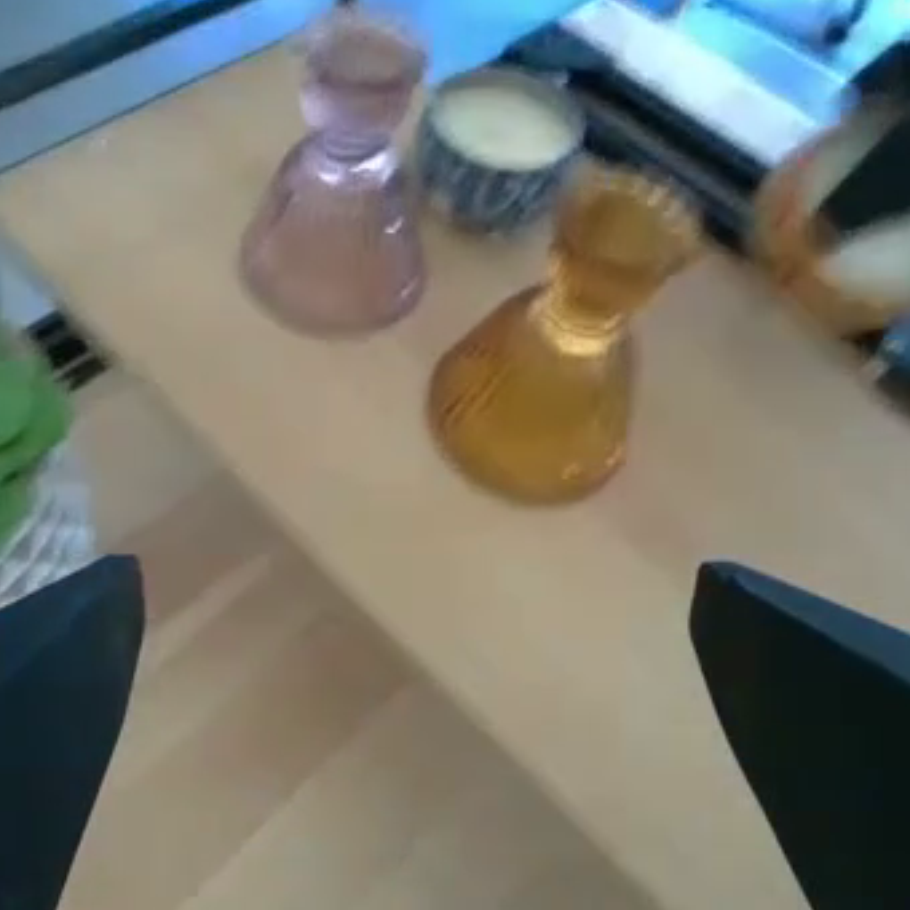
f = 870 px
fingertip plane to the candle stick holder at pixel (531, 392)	15.2 centimeters.
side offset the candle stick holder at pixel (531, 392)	Right by 4.8 centimeters.
